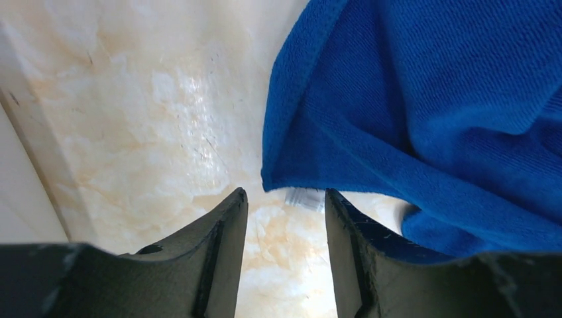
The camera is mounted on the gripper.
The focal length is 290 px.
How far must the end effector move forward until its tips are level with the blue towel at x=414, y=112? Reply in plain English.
For the fingertips to be even with the blue towel at x=414, y=112, the arm must advance 2.3 centimetres.
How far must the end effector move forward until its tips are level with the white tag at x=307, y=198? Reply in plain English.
For the fingertips to be even with the white tag at x=307, y=198, the arm must advance 1.3 centimetres.
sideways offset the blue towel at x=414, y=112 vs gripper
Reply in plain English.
The lateral move that lines the hand up with the blue towel at x=414, y=112 is 6.1 centimetres right.
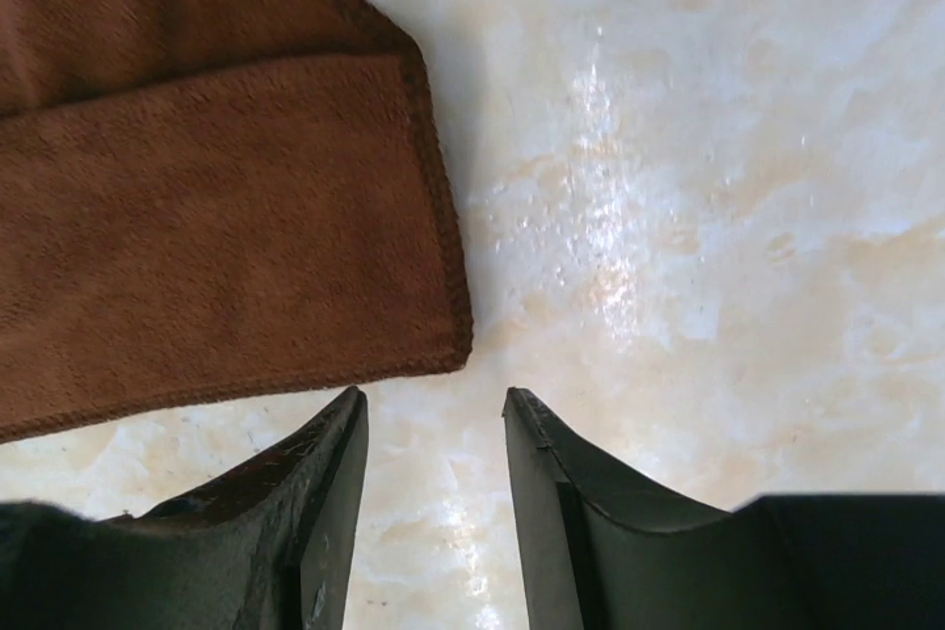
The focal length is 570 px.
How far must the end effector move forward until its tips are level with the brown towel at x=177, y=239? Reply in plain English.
For the fingertips to be even with the brown towel at x=177, y=239, the arm must advance 4.1 centimetres.
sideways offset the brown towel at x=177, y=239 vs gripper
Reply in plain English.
The lateral move that lines the hand up with the brown towel at x=177, y=239 is 7.5 centimetres left.
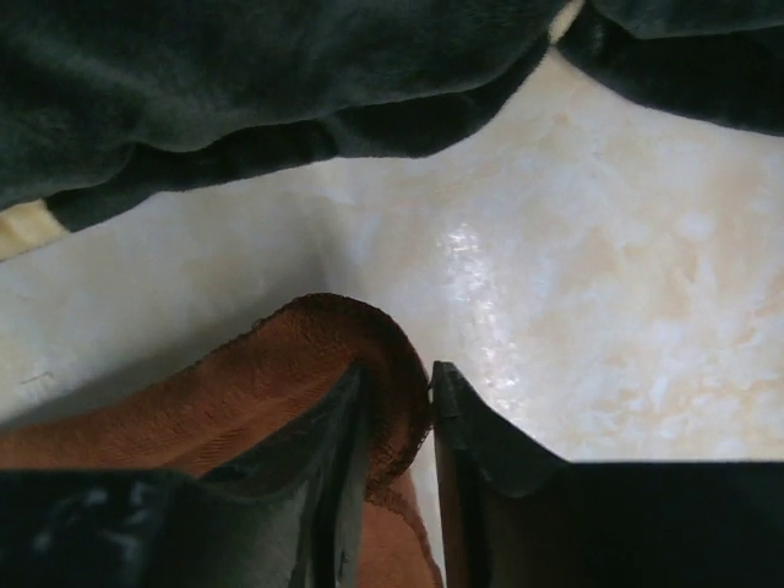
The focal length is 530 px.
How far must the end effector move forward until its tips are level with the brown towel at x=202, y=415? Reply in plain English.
For the fingertips to be even with the brown towel at x=202, y=415, the arm must advance 1.3 centimetres.
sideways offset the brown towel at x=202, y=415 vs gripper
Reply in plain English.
The lateral move that lines the hand up with the brown towel at x=202, y=415 is 7.6 centimetres left.
